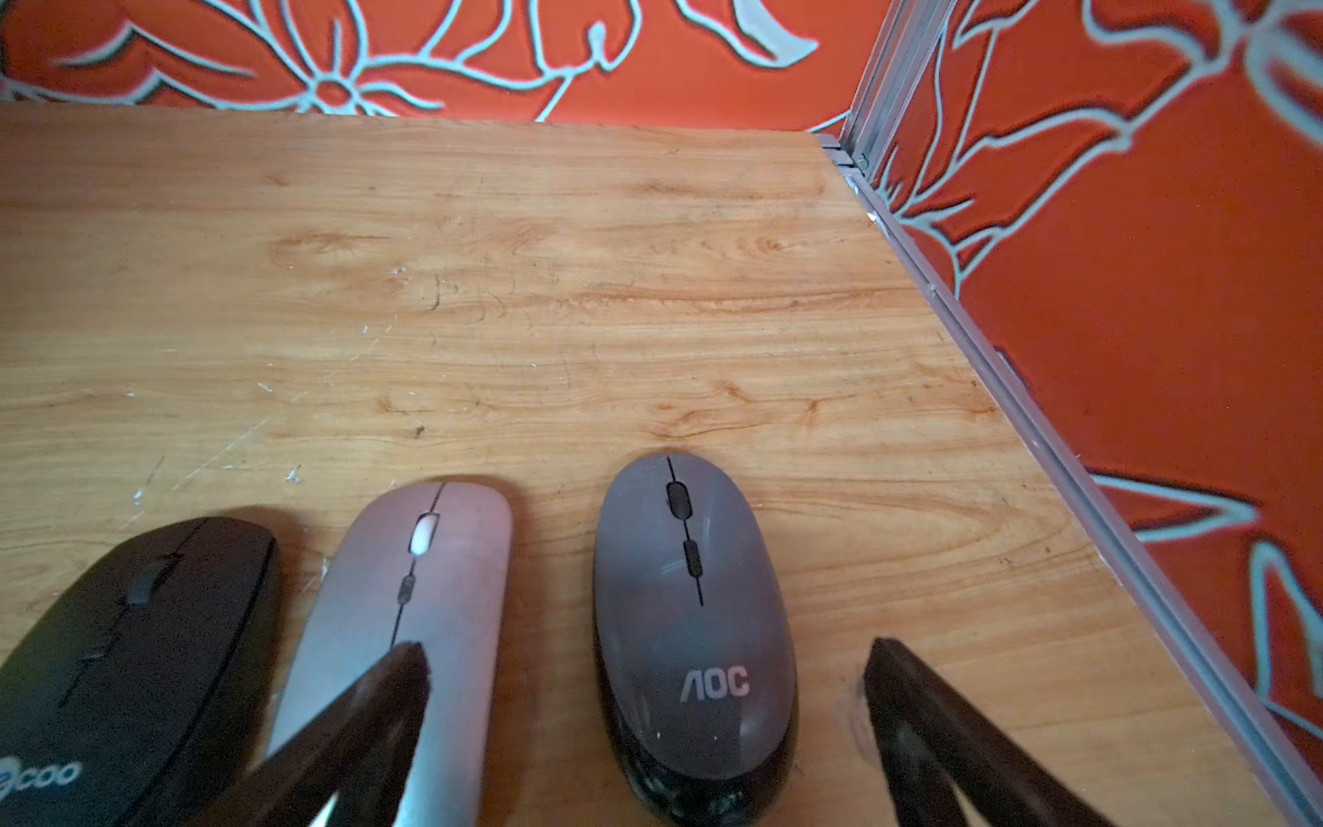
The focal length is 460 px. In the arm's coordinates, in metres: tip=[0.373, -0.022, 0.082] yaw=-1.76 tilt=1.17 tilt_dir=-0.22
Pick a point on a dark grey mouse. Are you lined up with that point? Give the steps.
Dark grey mouse: pixel (694, 616)
Spot straight below the gripper: (640, 707)
Offset right in the picture ≈ 0.015 m
Offset up in the picture ≈ 0.022 m
Picture right, in the arm's axes = (cos(yaw), sin(yaw)) = (cos(-1.76), sin(-1.76)) = (-0.188, -0.982)
Picture up, in the arm's axes = (-sin(yaw), cos(yaw)) = (0.982, -0.188)
Move = offset right × picture right + offset up × picture up = 0.015 × (-0.188, -0.982) + 0.022 × (0.982, -0.188) = (0.019, -0.019) m
Goal = tip + move = (0.373, -0.022) + (0.019, -0.019) = (0.392, -0.041) m
Distance to move = √(0.019² + (-0.019)²) = 0.027 m
Lined up (within 0.02 m)? 0.027 ≥ 0.02, so no
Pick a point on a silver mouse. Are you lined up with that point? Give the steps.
Silver mouse: pixel (422, 572)
Spot straight below the gripper: (640, 707)
Offset right in the picture ≈ -0.069 m
Offset up in the picture ≈ 0.033 m
Picture right, in the arm's axes = (cos(yaw), sin(yaw)) = (cos(-1.76), sin(-1.76)) = (-0.188, -0.982)
Picture up, in the arm's axes = (-sin(yaw), cos(yaw)) = (0.982, -0.188)
Move = offset right × picture right + offset up × picture up = -0.069 × (-0.188, -0.982) + 0.033 × (0.982, -0.188) = (0.045, 0.062) m
Goal = tip + move = (0.373, -0.022) + (0.045, 0.062) = (0.418, 0.040) m
Distance to move = √(0.045² + 0.062²) = 0.077 m
Lined up (within 0.02 m)? 0.077 ≥ 0.02, so no
